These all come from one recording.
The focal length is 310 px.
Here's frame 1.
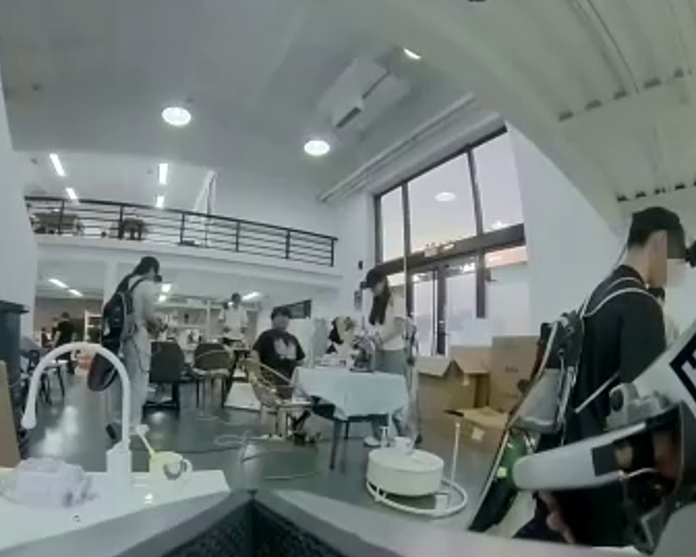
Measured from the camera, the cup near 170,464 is 0.5 m away.
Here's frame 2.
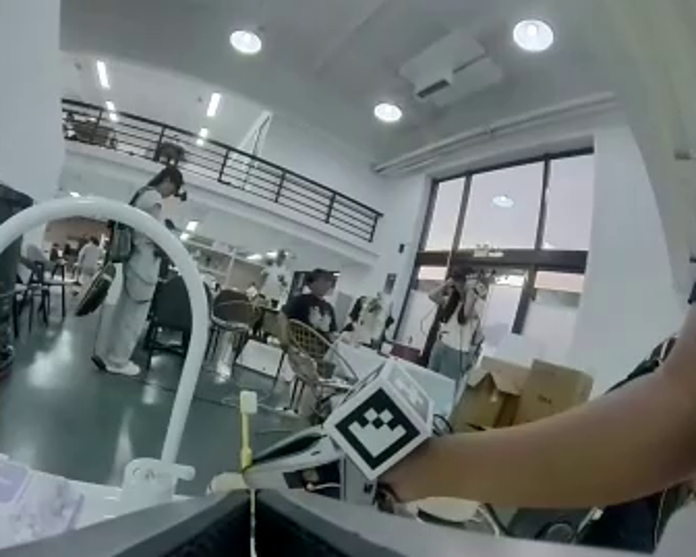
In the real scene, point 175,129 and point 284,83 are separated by 2.3 m, point to point.
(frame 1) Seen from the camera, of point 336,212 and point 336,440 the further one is point 336,212.
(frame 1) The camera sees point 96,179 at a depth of 5.7 m.
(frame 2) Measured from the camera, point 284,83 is 5.9 m away.
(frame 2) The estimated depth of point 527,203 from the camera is 5.4 m.
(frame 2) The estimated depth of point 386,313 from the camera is 6.6 m.
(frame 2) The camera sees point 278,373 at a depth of 3.0 m.
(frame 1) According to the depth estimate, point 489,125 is 5.2 m from the camera.
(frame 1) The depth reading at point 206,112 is 5.8 m.
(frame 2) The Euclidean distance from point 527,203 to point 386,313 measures 3.3 m.
